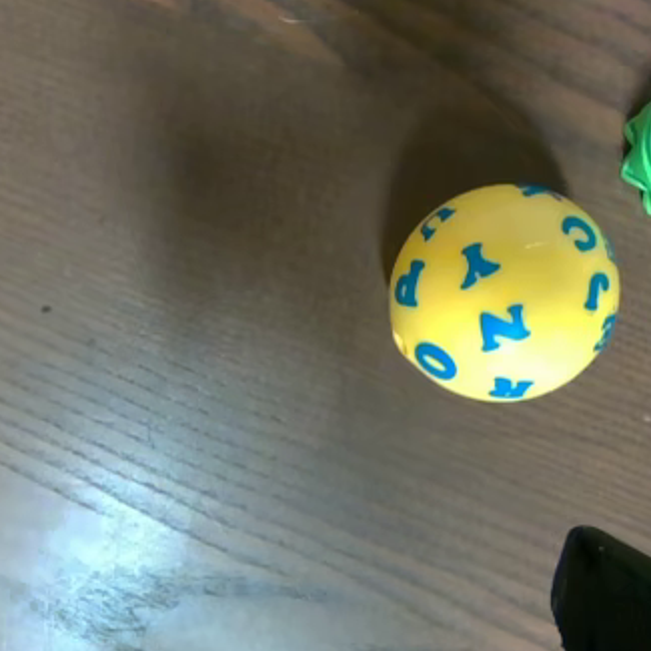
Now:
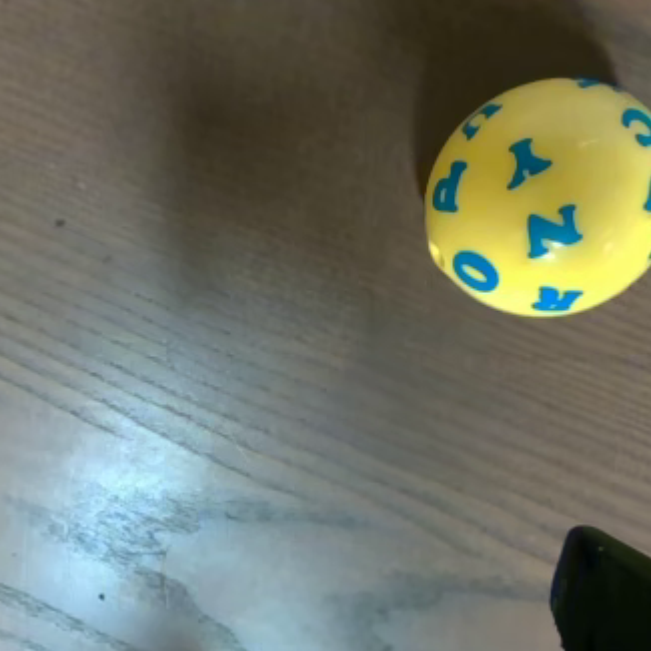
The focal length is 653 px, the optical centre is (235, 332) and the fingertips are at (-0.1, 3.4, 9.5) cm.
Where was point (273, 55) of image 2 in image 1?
[247, 154]
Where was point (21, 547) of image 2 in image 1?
[1, 625]
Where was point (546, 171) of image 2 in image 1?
[495, 273]
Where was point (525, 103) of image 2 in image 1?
[476, 209]
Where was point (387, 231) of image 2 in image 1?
[356, 316]
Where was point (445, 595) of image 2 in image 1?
out of view
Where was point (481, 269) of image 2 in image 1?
[441, 359]
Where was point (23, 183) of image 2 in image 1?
[11, 271]
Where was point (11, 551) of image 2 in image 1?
out of view
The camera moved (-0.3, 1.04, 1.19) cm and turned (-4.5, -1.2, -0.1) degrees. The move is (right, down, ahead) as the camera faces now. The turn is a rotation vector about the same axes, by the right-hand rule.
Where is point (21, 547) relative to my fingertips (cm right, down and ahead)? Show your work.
In image 1: (1, 625)
Lens distortion: small, but the parallax is too slight for a reliable depth
Depth by eye ≈ 23.9 cm
Right of the camera = (x - centre x) · depth / focal length = (21 - 235) · 23.9 / 653 = -7.8 cm
Down from the camera = (y - centre y) · depth / focal length = (547 - 332) · 23.9 / 653 = 7.9 cm
Offset = (right, down, depth) - fingertips = (-7.8, 7.9, 23.9) - (-0.1, 3.4, 9.5) = (-7.7, 4.5, 14.4) cm
Is that point where the fingertips would close? no
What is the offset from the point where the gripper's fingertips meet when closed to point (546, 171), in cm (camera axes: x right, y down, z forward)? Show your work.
In image 1: (495, 273)
Lens distortion: small
Without the rotation = (495, 273) rotated by (4.5, 1.2, 0.1) degrees = (514, 221)
Shift in y = 221 - 171 = 50 px
Pixels from centre = 221 - 332 = -111 px
Depth = (focal length · move down - pixels from centre · move ahead) / shift = (653 · 1.04 - (-111) · 1.19) / 50 = (679.12 - (-132.09)) / 50 = 811.21 / 50 = 16.2 cm
Right of the camera = (x - centre x) · depth / focal length = (546 - 235) · 16.2 / 653 = 7.7 cm
Down from the camera = (y - centre y) · depth / focal length = (171 - 332) · 16.2 / 653 = -4.0 cm
Offset = (right, down, depth) - fingertips = (7.7, -4.0, 16.2) - (-0.1, 3.4, 9.5) = (7.8, -7.4, 6.7) cm
Is that point where the fingertips would close? no
